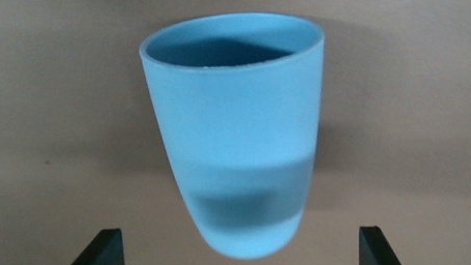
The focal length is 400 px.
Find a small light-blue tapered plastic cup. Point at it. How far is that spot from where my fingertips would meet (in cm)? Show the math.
Where the fingertips would meet: at (242, 235), depth ≈ 16.4 cm
Small light-blue tapered plastic cup: at (235, 78), depth ≈ 15.1 cm
Ahead = object depth - fingertip depth = 15.1 - 16.4 = -1.3 cm
Right of the fingertips ≈ -0.2 cm
Down from the fingertips ≈ -6.4 cm
Total distance = √(ahead² + right² + down²) = √((-1.3)² + (-0.2)² + (-6.4)²) = 6.5 cm
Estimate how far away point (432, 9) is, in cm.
19.5
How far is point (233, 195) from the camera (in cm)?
17.6
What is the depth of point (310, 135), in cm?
18.7
